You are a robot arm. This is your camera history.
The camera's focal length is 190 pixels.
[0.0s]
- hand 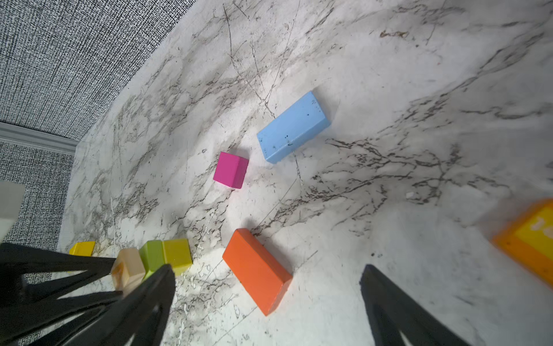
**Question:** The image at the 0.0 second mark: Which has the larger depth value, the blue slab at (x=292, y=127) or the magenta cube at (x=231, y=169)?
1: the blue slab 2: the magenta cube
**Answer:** 2

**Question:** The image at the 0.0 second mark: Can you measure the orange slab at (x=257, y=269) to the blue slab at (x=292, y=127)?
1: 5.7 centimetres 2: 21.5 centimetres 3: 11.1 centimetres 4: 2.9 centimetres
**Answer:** 3

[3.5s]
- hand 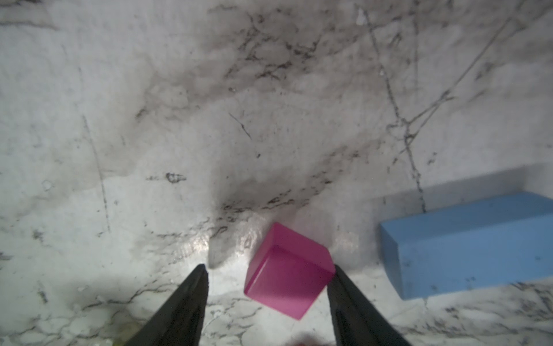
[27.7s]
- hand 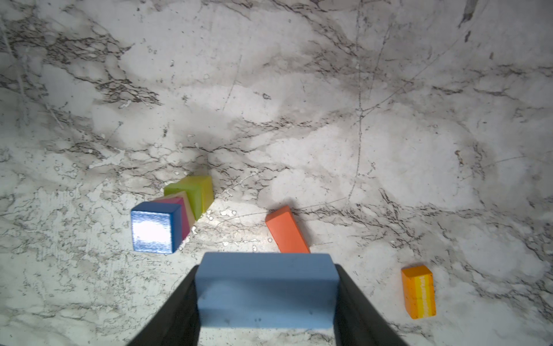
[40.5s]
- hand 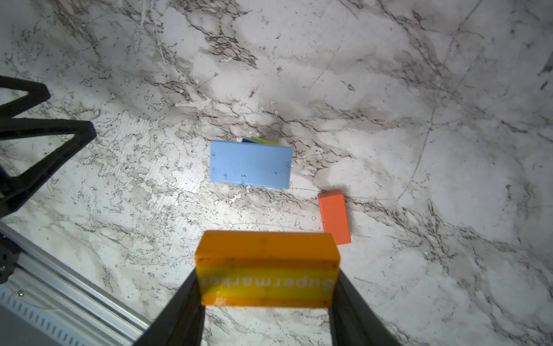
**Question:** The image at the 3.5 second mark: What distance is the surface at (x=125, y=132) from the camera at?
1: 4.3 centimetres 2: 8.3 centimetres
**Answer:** 2

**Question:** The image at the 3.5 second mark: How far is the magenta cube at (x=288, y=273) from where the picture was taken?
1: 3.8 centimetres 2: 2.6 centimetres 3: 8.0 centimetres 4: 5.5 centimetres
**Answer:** 3

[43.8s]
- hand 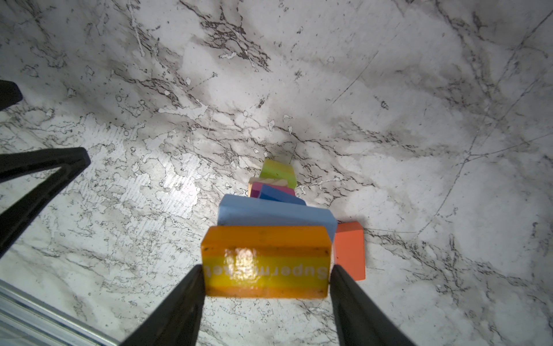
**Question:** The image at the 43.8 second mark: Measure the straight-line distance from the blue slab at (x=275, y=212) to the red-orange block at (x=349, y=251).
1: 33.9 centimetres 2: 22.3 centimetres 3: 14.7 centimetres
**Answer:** 3

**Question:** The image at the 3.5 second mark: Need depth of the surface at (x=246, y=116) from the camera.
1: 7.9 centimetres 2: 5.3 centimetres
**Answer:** 1

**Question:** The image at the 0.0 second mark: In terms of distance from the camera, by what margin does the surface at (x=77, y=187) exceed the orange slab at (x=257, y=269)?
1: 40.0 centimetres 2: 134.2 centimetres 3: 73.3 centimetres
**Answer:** 1

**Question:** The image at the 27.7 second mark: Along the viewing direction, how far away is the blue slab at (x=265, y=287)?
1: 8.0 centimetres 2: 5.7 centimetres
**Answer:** 1

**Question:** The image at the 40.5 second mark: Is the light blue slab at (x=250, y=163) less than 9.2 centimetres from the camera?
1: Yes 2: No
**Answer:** 2

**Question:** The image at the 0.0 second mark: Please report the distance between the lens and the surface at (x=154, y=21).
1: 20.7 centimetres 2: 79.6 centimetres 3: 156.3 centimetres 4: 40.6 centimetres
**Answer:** 4

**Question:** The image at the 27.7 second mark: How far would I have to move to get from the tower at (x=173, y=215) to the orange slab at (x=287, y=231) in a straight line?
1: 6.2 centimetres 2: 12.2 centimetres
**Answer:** 2

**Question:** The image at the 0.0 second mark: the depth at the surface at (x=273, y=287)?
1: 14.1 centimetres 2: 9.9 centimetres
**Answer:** 1

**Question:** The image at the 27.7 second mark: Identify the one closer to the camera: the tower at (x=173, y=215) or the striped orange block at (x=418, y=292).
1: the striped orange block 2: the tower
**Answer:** 2

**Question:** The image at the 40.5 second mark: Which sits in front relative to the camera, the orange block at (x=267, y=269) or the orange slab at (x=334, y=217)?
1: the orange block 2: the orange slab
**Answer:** 1

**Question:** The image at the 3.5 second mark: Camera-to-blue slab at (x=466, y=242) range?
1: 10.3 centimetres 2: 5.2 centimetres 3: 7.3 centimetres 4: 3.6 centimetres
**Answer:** 3

